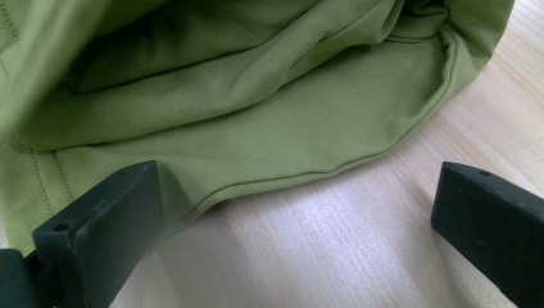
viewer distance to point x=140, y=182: 7.3cm
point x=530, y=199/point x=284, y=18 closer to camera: Point x=530, y=199
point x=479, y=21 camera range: 10.3cm
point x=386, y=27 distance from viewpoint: 10.5cm
